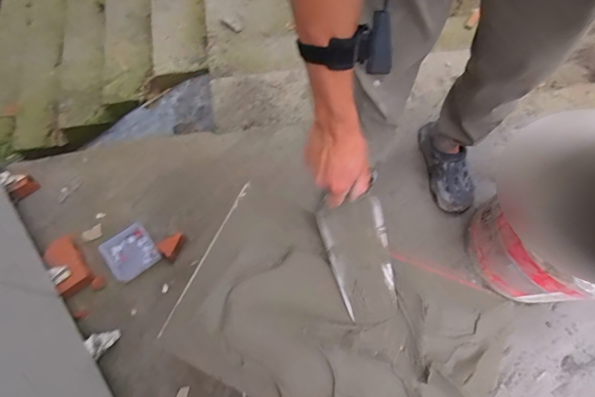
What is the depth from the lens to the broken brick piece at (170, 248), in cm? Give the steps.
Edge pixels: (159, 251), (185, 236)
Real span parallel to the image plane ≈ 7.7 cm
Span in pixels = sqrt((185 - 159)^2 + (251 - 236)^2) = 30 px
Focal length ≈ 380 px
Depth = focal length * real span / span in pixels = 380 * 7.7 / 30 = 97.5 cm
